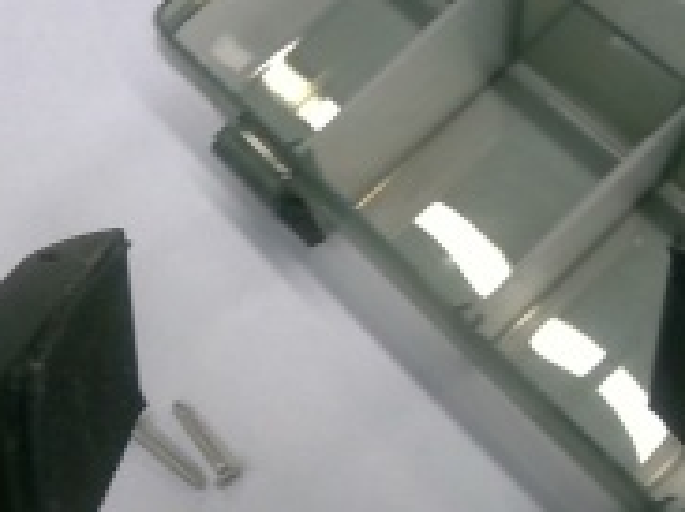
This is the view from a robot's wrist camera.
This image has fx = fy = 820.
Please tell me the depth of the screws located at (204,442) as seen from the camera.
A) 2.4 cm B) 19.3 cm C) 4.9 cm D) 9.7 cm
Answer: B
Using depth, how far is the surface at (477,35) from the surface at (84,315)?
A) 1.9 cm B) 3.6 cm C) 12.9 cm D) 6.8 cm
Answer: C
Please compute the straight-line distance between the screws located at (204,442) and the surface at (563,106).
A) 7.8 cm B) 5.1 cm C) 12.1 cm
Answer: C
